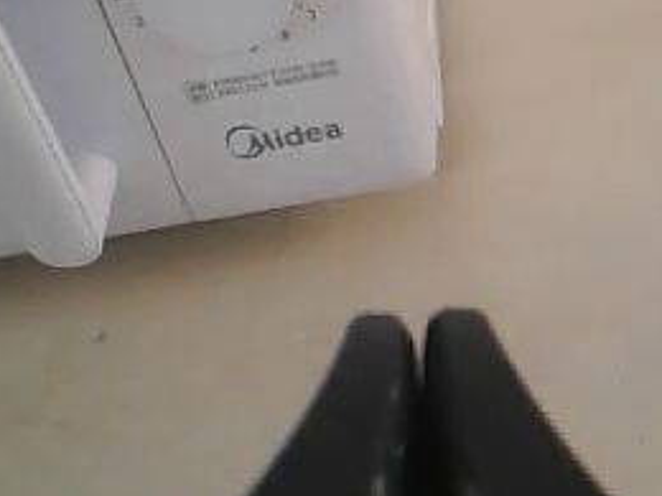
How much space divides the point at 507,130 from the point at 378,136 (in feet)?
0.22

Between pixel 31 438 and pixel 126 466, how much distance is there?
3.5cm

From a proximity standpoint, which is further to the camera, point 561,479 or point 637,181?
point 637,181

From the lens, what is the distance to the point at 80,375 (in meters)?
0.39

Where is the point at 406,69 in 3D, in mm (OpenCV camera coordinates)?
(22, -53, 371)

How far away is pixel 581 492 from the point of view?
0.287 ft

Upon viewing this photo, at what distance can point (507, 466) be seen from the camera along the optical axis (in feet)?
0.29

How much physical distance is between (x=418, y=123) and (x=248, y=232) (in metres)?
0.07

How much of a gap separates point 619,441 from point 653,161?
0.11m

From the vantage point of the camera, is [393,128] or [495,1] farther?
[495,1]

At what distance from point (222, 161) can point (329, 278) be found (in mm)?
49

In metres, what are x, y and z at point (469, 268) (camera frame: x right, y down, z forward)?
(0.042, 0.006, 0.382)

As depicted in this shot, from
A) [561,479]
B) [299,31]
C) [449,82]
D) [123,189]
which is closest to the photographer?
[561,479]

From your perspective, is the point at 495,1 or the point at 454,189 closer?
the point at 454,189

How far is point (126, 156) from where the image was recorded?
39.3 centimetres

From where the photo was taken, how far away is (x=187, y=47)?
0.34 metres

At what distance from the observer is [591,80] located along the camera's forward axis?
43.4 centimetres

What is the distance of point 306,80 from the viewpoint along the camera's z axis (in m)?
0.36

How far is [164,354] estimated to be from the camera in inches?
15.36

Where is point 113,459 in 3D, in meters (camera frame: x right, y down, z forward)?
(-0.059, 0.057, 0.366)

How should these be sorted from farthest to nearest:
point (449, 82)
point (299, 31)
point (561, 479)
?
point (449, 82) > point (299, 31) > point (561, 479)

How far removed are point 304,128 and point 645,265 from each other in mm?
108

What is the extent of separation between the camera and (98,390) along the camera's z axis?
387mm
